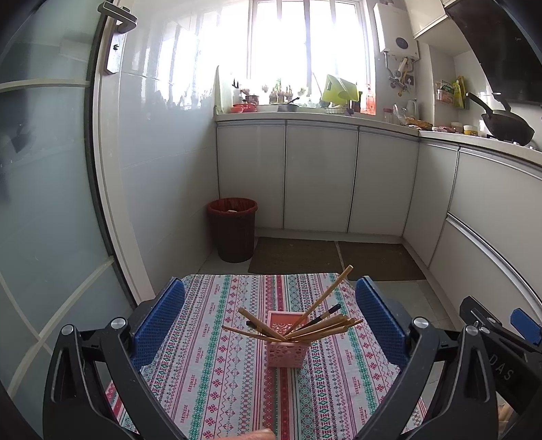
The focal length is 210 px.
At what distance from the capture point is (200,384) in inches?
11.31

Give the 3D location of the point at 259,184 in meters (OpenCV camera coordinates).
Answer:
(-0.064, -0.202, 1.197)

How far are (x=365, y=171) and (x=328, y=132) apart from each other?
301 millimetres

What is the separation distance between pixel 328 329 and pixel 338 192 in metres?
1.01

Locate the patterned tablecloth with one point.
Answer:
(216, 373)

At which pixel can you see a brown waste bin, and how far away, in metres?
(234, 230), 1.029 metres

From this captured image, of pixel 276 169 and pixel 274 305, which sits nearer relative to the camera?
pixel 274 305

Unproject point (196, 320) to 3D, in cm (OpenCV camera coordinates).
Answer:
(-17.8, 24.0, 44.0)

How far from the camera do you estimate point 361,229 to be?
1223 millimetres

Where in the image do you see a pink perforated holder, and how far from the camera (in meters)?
[287, 347], 0.300 meters

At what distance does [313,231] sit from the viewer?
1281 mm

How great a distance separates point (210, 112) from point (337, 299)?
1.05 metres

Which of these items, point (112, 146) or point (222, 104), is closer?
point (112, 146)

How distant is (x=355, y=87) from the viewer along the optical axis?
1187mm

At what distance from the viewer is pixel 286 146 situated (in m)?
1.09

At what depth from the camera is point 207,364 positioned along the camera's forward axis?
1.094ft

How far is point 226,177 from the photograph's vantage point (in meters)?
1.21

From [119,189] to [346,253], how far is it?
115.0 centimetres

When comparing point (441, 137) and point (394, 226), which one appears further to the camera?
point (394, 226)

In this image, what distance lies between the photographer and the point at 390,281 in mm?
927
